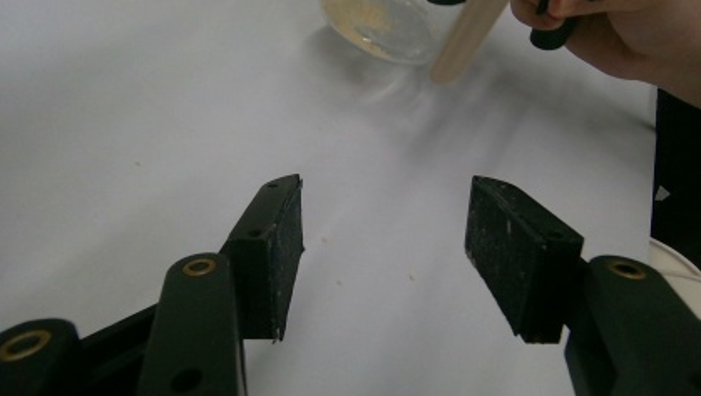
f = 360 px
The surface at [355, 303] from the spot @ [383, 27], distance (cm)?
19.5
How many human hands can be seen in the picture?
There is one hand in view.
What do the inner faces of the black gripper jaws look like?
Scuffed, with pale specks
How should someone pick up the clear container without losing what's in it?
Keep it level and lift gently
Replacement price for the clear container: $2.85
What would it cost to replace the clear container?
Replacing it would cost $2.85.
